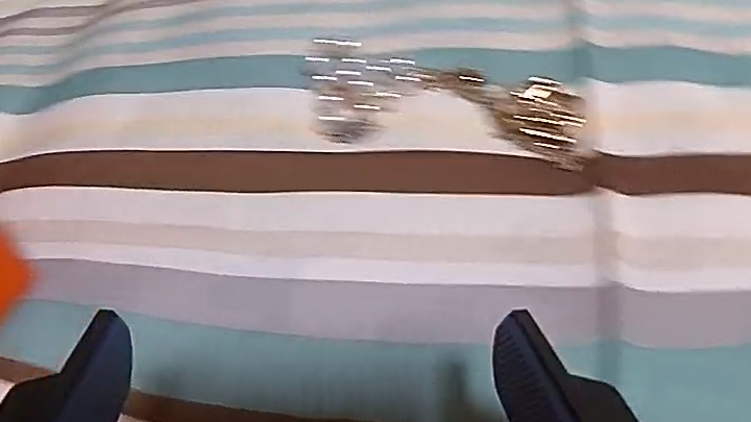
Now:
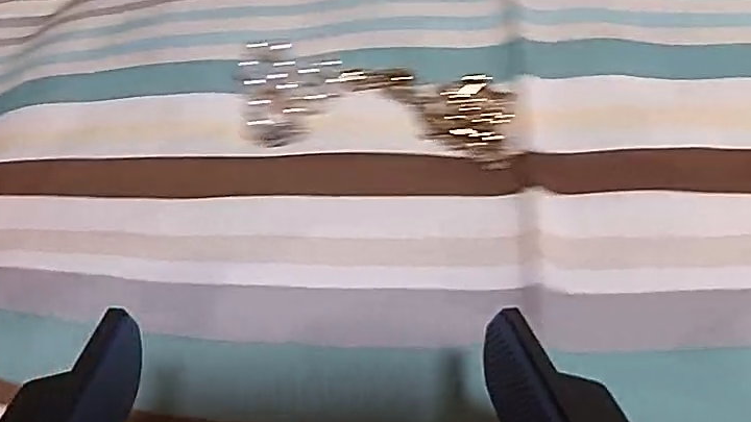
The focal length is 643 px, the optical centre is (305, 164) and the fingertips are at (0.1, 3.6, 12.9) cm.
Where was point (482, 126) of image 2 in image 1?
[553, 128]
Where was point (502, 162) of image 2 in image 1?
[573, 163]
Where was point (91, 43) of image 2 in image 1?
[147, 34]
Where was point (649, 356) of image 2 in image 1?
[719, 352]
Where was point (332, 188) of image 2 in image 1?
[408, 185]
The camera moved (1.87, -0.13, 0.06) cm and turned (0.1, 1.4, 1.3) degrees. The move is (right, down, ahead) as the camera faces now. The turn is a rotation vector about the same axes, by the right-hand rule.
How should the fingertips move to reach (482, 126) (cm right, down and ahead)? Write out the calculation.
Match in image 1: (553, 128)
Lens distortion: too large to triangulate
Depth ≈ 20.1 cm
Right of the camera ≈ 5.7 cm
Down from the camera ≈ -1.2 cm
Offset = (right, down, depth) − fingertips = (5.7, -1.2, 20.1) − (0.1, 3.6, 12.9) = (5.6, -4.8, 7.2) cm
Between the fingers? no
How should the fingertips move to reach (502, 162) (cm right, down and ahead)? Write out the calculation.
Match in image 1: (573, 163)
Lens distortion: too large to triangulate
Depth ≈ 18.9 cm
Right of the camera ≈ 6.0 cm
Down from the camera ≈ -0.1 cm
Offset = (right, down, depth) − fingertips = (6.0, -0.1, 18.9) − (0.1, 3.6, 12.9) = (5.9, -3.7, 6.0) cm
Between the fingers? no
